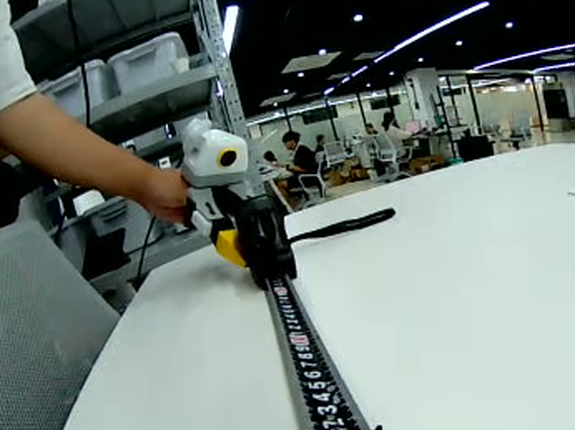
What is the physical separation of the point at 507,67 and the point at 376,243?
6.791 meters

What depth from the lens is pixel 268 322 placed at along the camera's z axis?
0.258m

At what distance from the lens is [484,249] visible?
0.261m

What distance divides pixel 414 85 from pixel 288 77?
86.16 inches

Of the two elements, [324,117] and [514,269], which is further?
[324,117]

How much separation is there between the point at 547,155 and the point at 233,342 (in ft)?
2.700

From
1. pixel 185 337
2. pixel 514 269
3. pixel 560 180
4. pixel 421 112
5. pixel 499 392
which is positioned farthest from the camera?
pixel 421 112

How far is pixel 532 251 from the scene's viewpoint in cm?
22.7

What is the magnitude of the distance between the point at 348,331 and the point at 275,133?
6.020 metres

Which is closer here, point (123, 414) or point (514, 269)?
point (123, 414)

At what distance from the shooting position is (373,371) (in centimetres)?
16.1

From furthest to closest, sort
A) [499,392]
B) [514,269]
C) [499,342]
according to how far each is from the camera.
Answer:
[514,269] → [499,342] → [499,392]

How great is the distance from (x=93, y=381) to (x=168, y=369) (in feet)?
0.297

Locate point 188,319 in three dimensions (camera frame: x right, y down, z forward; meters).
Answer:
(-0.098, 0.097, 0.322)

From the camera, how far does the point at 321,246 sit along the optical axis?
419 millimetres

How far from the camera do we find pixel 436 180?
2.147 ft

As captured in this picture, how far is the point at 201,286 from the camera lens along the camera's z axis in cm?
42.1

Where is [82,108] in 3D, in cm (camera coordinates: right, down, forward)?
(-79.4, -44.0, 115.1)

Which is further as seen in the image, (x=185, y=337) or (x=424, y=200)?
(x=424, y=200)

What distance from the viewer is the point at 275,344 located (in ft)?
0.732

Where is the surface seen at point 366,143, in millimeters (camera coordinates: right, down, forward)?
(1262, -1212, 5683)

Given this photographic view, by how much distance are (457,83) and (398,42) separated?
130.3 cm

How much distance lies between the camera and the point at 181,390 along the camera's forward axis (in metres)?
0.199
